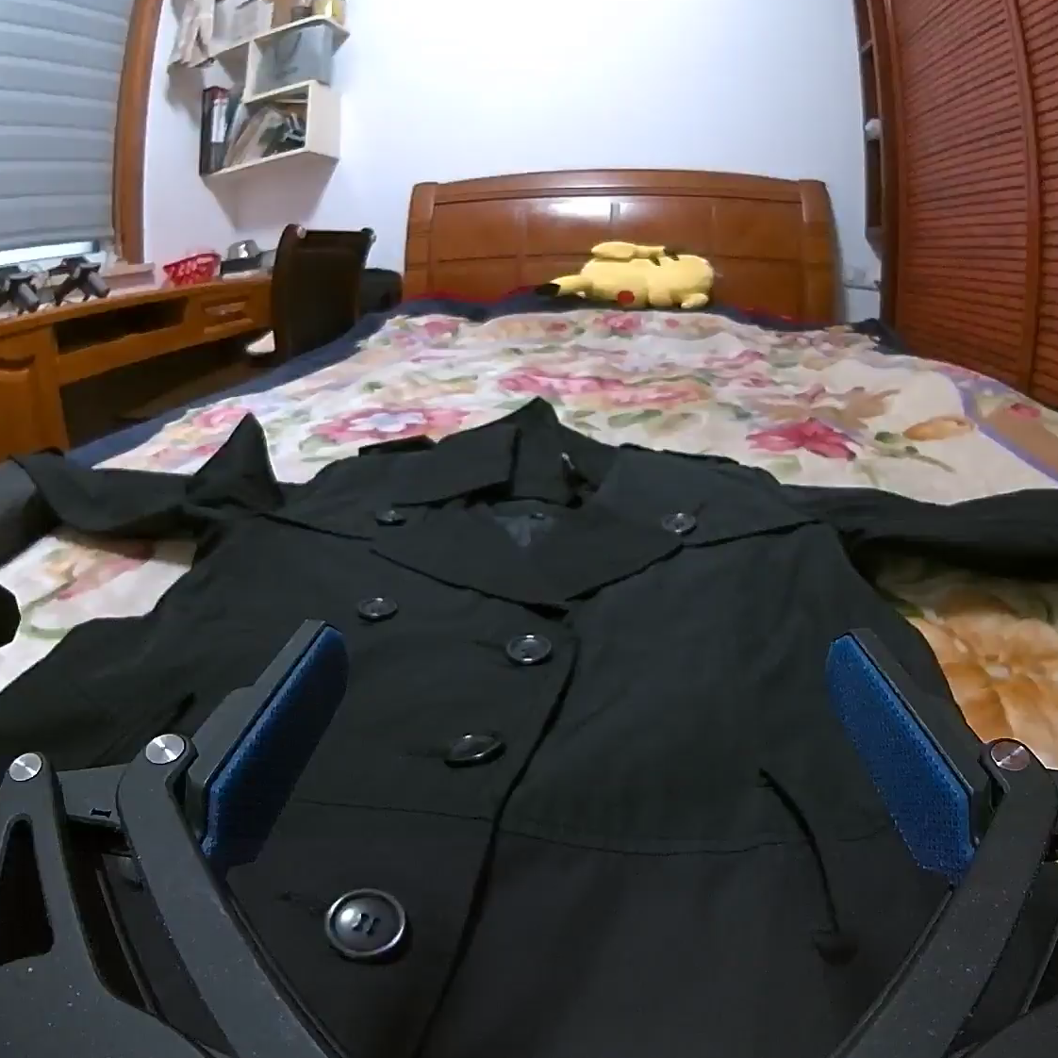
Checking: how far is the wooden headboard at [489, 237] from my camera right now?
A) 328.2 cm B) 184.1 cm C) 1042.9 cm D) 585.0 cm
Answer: B
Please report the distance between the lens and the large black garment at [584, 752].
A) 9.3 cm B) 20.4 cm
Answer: B
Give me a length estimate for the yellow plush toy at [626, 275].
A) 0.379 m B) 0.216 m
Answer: A
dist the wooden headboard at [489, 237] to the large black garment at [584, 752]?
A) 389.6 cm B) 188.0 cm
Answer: B
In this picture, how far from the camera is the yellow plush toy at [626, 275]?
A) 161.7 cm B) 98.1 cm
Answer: A
